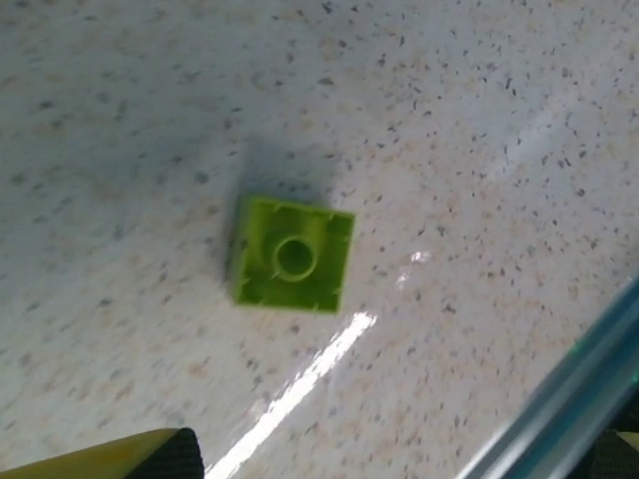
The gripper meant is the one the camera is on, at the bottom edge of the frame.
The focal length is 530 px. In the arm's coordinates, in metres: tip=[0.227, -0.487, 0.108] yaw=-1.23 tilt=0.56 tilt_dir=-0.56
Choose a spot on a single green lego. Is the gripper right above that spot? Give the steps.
Single green lego: pixel (292, 256)
Where the gripper would land: (279, 334)
Offset right in the picture ≈ 0.001 m
Offset up in the picture ≈ 0.028 m
Picture right, in the arm's axes = (cos(yaw), sin(yaw)) = (cos(-1.23), sin(-1.23)) = (0.334, -0.942)
Picture up, in the arm's axes = (-sin(yaw), cos(yaw)) = (0.942, 0.334)
Move = offset right · picture right + offset up · picture up = 0.001 · (0.334, -0.942) + 0.028 · (0.942, 0.334) = (0.027, 0.008) m
Goal = tip + move = (0.227, -0.487) + (0.027, 0.008) = (0.254, -0.479) m
Distance to move = √(0.027² + 0.008²) = 0.028 m
Lined up (within 0.02 m)? 0.028 ≥ 0.02, so no
